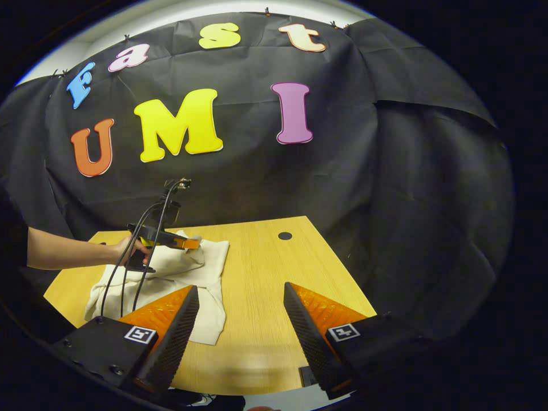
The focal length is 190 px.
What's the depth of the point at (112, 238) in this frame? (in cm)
61.6 cm
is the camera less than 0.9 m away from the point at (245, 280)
yes
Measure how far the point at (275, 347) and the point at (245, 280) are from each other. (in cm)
24.9 cm
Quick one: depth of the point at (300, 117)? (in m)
0.685 m
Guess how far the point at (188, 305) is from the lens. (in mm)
102 mm
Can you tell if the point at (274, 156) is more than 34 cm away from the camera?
yes
